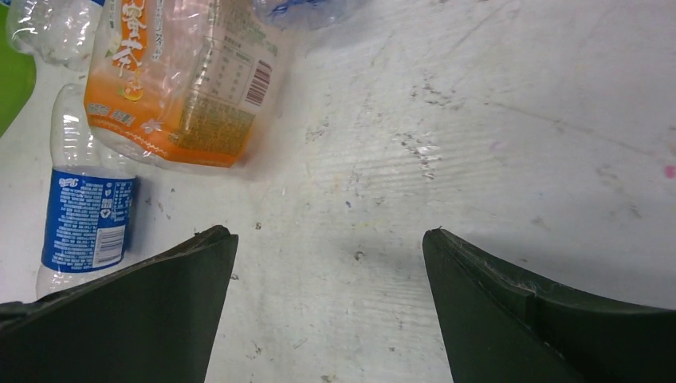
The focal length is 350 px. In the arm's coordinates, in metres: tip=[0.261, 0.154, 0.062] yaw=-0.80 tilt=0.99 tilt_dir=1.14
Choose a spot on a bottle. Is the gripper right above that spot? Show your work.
Bottle: at (92, 185)
Spot straight below the gripper: (378, 224)
Offset right in the picture ≈ -0.210 m
Offset up in the picture ≈ 0.025 m
Picture right, in the arm's axes = (cos(yaw), sin(yaw)) = (cos(-0.80), sin(-0.80)) = (0.697, -0.717)
Picture up, in the arm's axes = (-sin(yaw), cos(yaw)) = (0.717, 0.697)
Move = offset right · picture right + offset up · picture up = -0.210 · (0.697, -0.717) + 0.025 · (0.717, 0.697) = (-0.128, 0.168) m
New position = tip + move = (0.261, 0.154) + (-0.128, 0.168) = (0.133, 0.322) m
Distance to move = √((-0.128)² + 0.168²) = 0.211 m
Lined up (within 0.02 m)? 0.211 ≥ 0.02, so no
